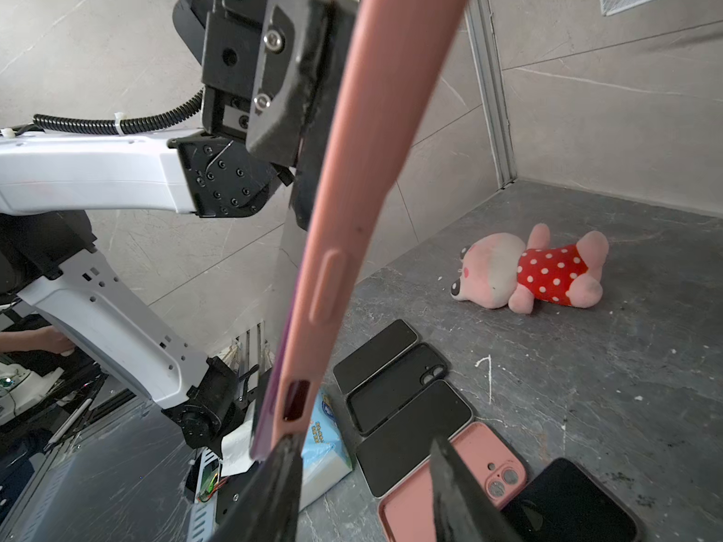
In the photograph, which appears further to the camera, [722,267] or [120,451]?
[120,451]

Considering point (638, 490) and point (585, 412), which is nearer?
point (638, 490)

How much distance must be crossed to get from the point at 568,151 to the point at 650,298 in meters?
0.365

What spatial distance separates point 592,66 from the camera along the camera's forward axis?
1.682 feet

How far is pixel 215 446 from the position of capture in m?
0.443

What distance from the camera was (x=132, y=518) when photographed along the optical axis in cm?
47.7

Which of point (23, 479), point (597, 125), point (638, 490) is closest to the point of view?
point (638, 490)

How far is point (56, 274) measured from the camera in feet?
1.037

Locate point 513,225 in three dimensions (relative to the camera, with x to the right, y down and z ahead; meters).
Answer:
(0.310, -0.086, 0.626)

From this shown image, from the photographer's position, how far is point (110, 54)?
0.507 metres

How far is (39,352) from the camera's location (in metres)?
0.936

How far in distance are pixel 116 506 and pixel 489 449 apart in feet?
1.951

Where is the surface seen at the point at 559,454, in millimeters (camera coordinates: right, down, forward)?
(198, 171, 305)

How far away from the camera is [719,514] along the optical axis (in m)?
0.232

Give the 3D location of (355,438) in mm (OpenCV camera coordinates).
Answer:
(-8, 212, 419)

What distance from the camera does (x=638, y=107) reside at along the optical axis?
479mm

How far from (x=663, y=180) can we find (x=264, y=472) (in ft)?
2.259

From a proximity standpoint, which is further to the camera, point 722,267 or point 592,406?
point 722,267

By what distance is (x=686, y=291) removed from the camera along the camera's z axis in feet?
1.212

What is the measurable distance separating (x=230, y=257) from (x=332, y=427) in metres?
0.449

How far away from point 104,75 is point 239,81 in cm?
56.9

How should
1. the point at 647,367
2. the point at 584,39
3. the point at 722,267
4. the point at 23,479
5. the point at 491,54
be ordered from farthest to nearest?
the point at 23,479 → the point at 491,54 → the point at 584,39 → the point at 722,267 → the point at 647,367

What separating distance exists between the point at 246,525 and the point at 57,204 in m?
0.323
